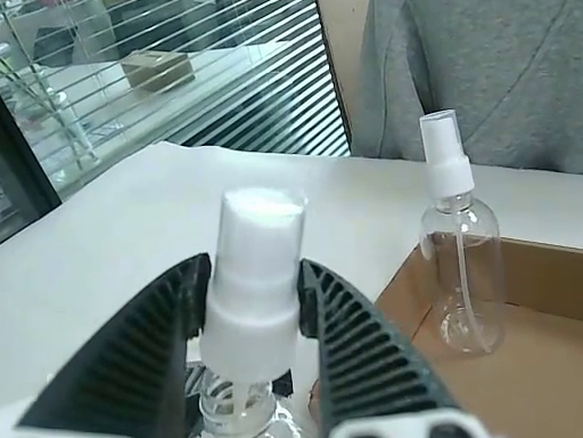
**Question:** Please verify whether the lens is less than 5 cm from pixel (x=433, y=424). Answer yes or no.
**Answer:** no

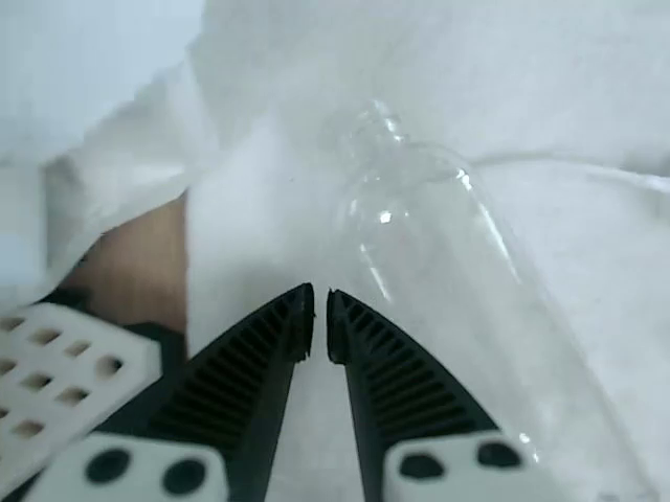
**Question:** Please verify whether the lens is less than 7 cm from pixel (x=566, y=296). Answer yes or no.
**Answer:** no

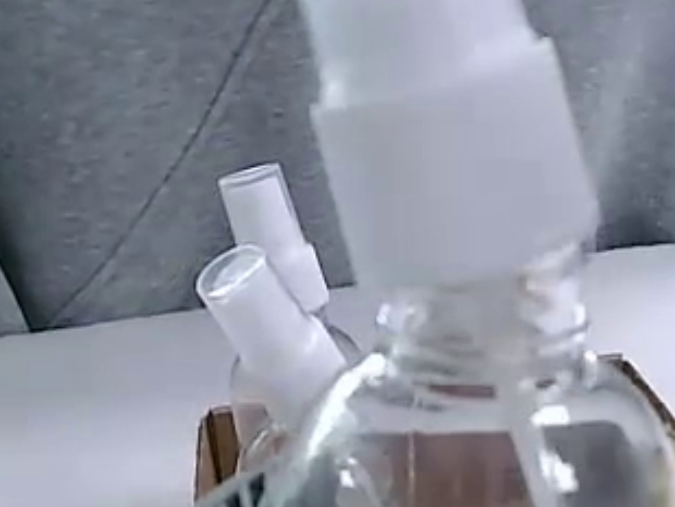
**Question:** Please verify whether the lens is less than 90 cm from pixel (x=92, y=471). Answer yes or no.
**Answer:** yes

